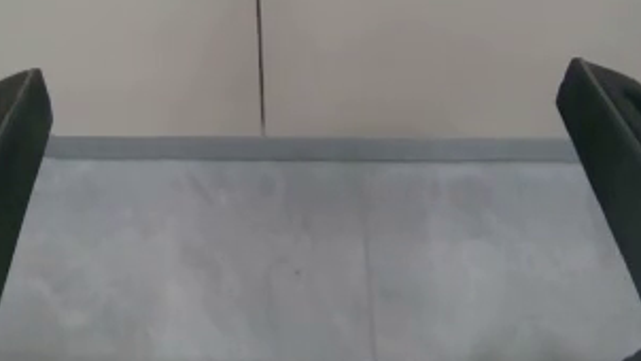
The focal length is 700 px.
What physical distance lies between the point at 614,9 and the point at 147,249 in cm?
54.3

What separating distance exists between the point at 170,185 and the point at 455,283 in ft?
1.150

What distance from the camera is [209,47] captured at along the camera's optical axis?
2.191 ft

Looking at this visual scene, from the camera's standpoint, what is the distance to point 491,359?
746 millimetres

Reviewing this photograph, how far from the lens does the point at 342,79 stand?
0.716 meters

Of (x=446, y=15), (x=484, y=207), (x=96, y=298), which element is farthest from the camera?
(x=484, y=207)

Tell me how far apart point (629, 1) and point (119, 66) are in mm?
489

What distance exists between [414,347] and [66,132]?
0.440m

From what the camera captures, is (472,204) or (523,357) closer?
(523,357)

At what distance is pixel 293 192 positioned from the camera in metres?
0.854

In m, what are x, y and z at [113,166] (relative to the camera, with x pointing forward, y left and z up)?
(0.858, 0.261, 0.018)

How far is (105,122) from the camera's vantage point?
745 mm

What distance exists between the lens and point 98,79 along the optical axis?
69.3 cm

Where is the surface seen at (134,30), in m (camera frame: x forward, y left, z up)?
(0.643, 0.178, 0.143)

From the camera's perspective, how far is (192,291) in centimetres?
76.6

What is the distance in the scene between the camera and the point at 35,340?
0.715 m

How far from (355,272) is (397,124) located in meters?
0.172

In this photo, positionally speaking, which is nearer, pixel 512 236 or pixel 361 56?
pixel 361 56

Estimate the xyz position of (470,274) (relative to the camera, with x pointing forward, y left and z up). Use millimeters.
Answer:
(805, -164, -103)

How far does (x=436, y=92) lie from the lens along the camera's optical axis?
0.740m

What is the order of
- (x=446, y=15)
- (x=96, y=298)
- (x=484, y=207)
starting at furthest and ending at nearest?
(x=484, y=207) > (x=96, y=298) > (x=446, y=15)

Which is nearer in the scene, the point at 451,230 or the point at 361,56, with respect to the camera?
the point at 361,56

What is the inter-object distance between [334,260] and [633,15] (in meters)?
0.395
